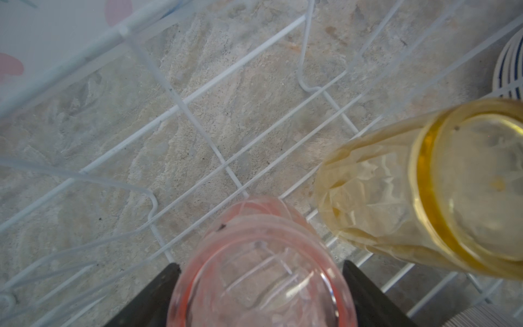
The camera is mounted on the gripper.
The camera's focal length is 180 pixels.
Before grasping the dish rack at (x=55, y=309), what lateral and vertical alignment move is needed? [millimeters] left: 185 millimetres and down: 96 millimetres
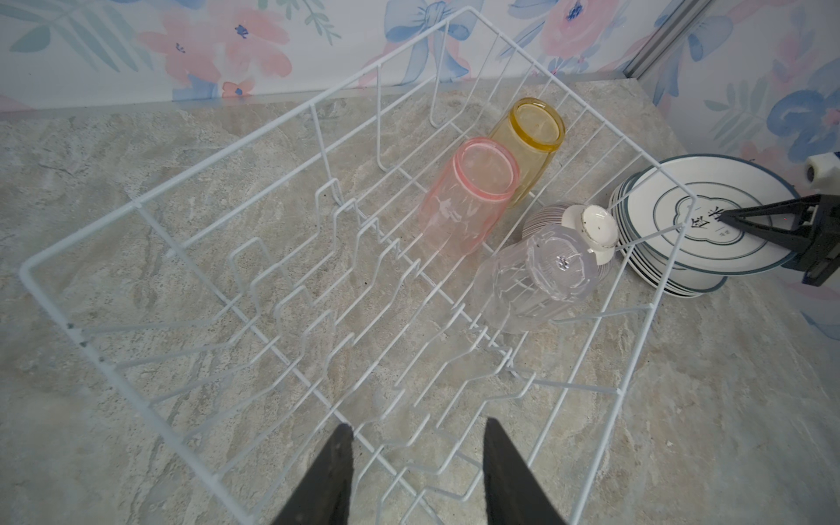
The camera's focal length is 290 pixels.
Before grasping the pink tumbler at (x=468, y=197), what lateral and vertical alignment move is needed? [millimeters] right: 51 millimetres and up: 25 millimetres
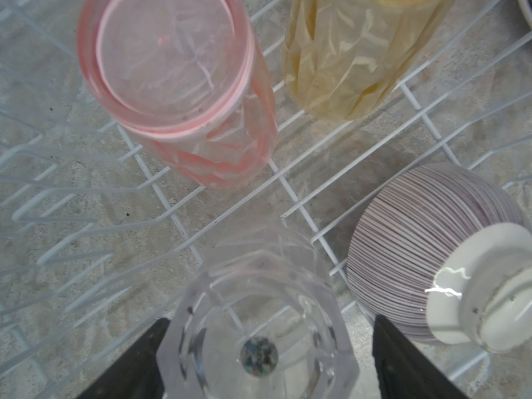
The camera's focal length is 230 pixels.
Before grasping the pink tumbler at (x=170, y=57), what lateral and vertical alignment move is needed? [millimeters] left: 35 millimetres and up: 93 millimetres
